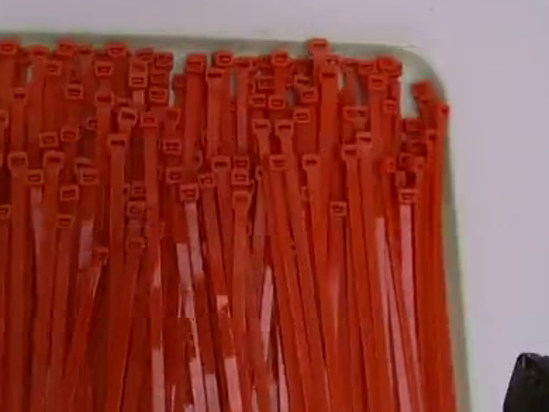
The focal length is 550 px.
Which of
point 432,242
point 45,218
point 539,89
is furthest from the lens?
point 539,89

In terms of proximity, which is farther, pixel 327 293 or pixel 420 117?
pixel 420 117

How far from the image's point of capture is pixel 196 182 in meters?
0.263

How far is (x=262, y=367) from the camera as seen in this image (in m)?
0.259

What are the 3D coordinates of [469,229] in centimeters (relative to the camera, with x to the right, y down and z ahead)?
(10.5, 1.3, 30.6)

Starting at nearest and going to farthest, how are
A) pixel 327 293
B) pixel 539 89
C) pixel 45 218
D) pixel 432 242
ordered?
pixel 45 218 < pixel 327 293 < pixel 432 242 < pixel 539 89

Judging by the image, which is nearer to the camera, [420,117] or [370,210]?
[370,210]

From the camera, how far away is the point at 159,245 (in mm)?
254

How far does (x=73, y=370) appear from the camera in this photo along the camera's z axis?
24.3cm

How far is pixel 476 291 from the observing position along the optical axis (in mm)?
301

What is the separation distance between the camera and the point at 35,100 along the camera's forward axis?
0.838 ft

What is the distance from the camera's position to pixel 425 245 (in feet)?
0.942

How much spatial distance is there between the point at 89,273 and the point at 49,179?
0.047m

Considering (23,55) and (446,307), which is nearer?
(23,55)

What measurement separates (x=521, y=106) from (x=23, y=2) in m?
0.280

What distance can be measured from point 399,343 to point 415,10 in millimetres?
186

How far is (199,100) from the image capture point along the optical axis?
0.272 metres

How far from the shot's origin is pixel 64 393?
24.1 centimetres

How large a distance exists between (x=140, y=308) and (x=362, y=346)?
109 millimetres

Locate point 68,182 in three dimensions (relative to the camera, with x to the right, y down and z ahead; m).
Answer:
(-0.097, -0.011, 0.253)

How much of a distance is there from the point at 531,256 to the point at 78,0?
0.280 m

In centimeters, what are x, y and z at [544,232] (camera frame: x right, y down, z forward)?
(15.0, 1.5, 31.5)

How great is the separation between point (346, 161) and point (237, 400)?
125mm
